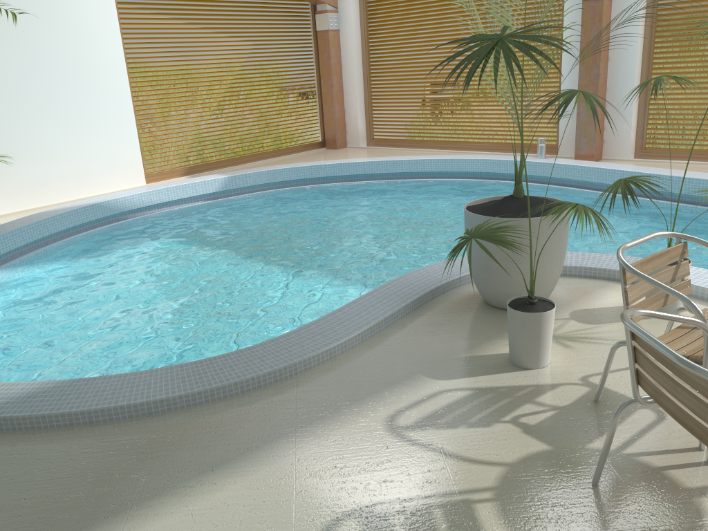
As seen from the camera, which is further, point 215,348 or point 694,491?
point 215,348

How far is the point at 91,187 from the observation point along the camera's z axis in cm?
867

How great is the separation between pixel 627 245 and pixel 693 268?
1.90 metres

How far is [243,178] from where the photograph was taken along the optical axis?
9.43 metres

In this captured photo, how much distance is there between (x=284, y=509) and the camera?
7.57 ft

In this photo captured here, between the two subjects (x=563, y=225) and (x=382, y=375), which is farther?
(x=563, y=225)

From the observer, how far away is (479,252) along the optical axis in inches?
151

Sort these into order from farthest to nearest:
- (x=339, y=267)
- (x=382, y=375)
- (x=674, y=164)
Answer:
(x=674, y=164), (x=339, y=267), (x=382, y=375)

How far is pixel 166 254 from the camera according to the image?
21.8 ft

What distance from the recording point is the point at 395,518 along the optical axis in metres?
2.22

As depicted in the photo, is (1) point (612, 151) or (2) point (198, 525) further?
(1) point (612, 151)

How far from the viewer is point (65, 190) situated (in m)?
8.40

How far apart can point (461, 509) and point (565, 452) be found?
0.56 metres

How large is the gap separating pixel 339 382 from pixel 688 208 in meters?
5.68

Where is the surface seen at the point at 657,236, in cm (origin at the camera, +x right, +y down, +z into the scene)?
(142, -14, 287)

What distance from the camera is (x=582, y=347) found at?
11.2 feet

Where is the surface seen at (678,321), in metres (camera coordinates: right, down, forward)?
(1.15, 0.20, 2.18)

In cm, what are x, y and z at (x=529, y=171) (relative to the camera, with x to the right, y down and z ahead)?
(256, -136, 892)

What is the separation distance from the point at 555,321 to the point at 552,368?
63 cm

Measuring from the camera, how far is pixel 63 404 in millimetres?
2996

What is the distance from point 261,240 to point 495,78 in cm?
479

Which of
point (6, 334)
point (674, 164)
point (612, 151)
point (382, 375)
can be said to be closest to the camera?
point (382, 375)

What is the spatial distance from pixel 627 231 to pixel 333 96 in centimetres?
682
